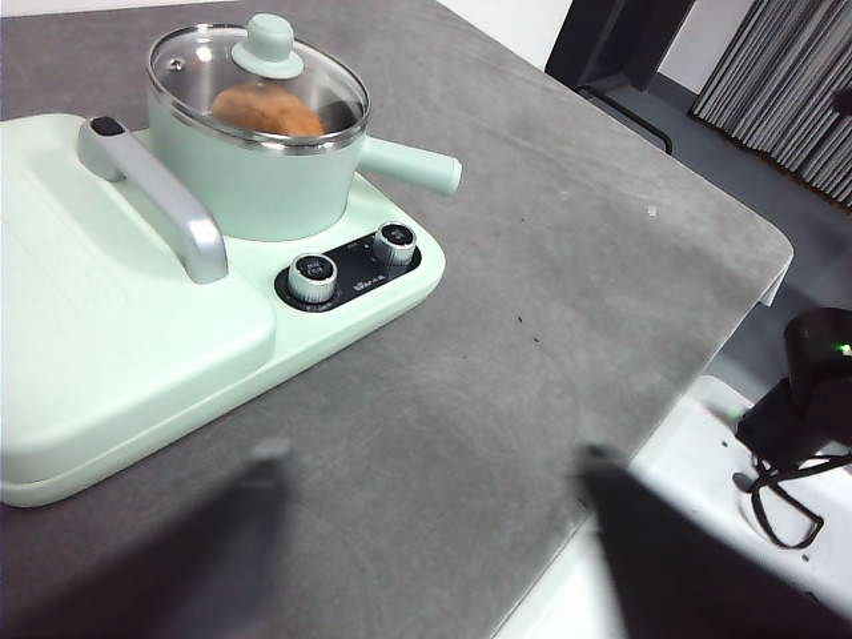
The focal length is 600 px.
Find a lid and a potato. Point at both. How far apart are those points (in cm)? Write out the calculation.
Lid: pixel (258, 76), depth ≈ 42.3 cm
Potato: pixel (266, 112), depth ≈ 42.9 cm
Difference across the image ≈ 2.4 cm
Depth difference = 42.9 − 42.3 = 0.6 cm
Straight-line distance = √(difference across the image² + depth difference²) = √(2.4² + 0.6²) = 2.5 cm
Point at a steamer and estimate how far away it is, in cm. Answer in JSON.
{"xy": [261, 180], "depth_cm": 41.6}
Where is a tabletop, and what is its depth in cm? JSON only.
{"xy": [559, 294], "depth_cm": 61.8}
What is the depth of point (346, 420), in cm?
44.0
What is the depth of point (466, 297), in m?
0.571
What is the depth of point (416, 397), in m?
0.473
